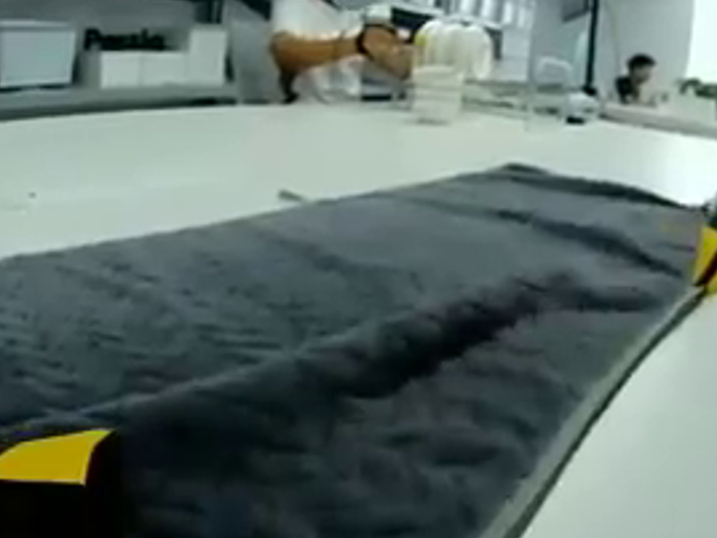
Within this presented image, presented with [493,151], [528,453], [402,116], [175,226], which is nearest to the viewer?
[528,453]

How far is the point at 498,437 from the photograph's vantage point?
0.205 metres

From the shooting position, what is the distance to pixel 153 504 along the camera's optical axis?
0.158 m

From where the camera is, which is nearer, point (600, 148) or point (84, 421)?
point (84, 421)

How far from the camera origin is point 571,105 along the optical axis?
1694mm

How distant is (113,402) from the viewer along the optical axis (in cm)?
19.9

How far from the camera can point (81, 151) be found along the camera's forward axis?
69.0cm

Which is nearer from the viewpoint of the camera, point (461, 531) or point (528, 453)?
point (461, 531)

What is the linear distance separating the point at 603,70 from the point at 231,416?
6.168m

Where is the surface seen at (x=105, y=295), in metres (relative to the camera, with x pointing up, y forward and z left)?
(-0.018, 0.290, 0.139)

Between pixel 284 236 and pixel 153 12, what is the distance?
283.1cm

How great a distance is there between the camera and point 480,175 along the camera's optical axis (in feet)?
2.231

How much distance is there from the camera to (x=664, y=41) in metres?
4.953

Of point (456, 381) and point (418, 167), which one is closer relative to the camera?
point (456, 381)

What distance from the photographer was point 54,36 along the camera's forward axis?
6.547 ft

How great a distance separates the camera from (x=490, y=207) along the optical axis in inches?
20.50

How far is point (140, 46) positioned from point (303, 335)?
2.939 m

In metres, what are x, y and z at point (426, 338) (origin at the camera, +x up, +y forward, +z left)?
(-0.032, 0.258, -0.031)

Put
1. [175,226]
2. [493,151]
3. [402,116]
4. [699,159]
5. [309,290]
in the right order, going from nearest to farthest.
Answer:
1. [309,290]
2. [175,226]
3. [493,151]
4. [699,159]
5. [402,116]

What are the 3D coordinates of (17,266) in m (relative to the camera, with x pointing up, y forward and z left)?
(-0.005, 0.312, 0.216)

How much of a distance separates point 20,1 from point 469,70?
2.146 m

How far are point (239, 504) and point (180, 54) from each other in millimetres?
2640

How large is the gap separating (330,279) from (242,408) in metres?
0.149
